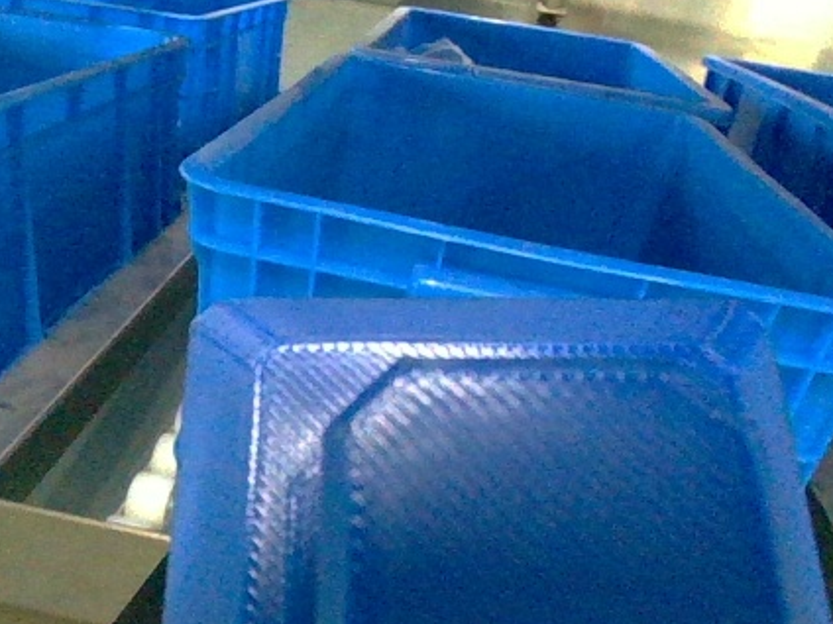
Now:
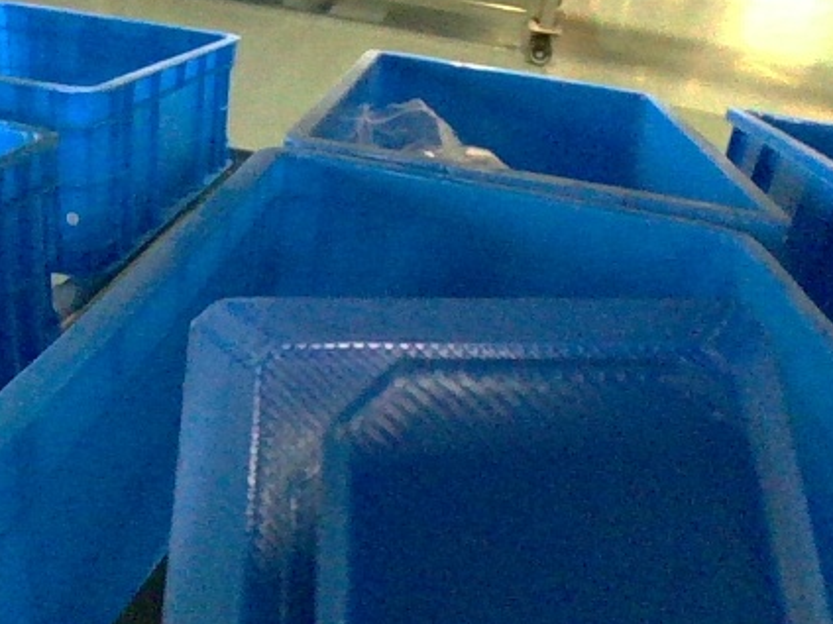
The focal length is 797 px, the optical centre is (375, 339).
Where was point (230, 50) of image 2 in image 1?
[284, 6]
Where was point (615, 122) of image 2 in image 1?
[609, 66]
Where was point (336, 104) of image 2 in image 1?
[383, 35]
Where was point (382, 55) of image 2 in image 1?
[411, 11]
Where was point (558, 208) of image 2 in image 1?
[558, 98]
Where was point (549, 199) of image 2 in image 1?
[550, 90]
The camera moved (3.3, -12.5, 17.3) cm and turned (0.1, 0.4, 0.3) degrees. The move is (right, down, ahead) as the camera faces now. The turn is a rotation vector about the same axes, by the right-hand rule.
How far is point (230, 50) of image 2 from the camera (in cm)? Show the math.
Match in image 1: (284, 6)
Lens distortion: small
With the camera's turn undone = (284, 6) rotated by (-0.1, -0.4, -0.3) degrees = (277, 8)
Parallax in x = 277 - 230 = 47 px
Pixels from centre = 277 - 375 = -98 px
Depth = (focal length * move right - pixels from centre * move ahead) / parallax = (797 * 3.3 - (-98) * 17.3) / 47 = (2630.1 - (-1695.4)) / 47 = 4325.5 / 47 = 92.0 cm
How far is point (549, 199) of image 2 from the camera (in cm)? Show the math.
Match in image 1: (550, 90)
Lens distortion: small
With the camera's turn undone = (550, 90) rotated by (-0.1, -0.4, -0.3) degrees = (543, 91)
Parallax in y = 91 - 199 = -108 px
Pixels from centre = 91 - 339 = -248 px
Depth = (focal length * move down - pixels from centre * move ahead) / parallax = (797 * (-12.5) - (-248) * 17.3) / (-108) = (-9962.5 - (-4290.4)) / (-108) = -5672.1 / (-108) = 52.5 cm
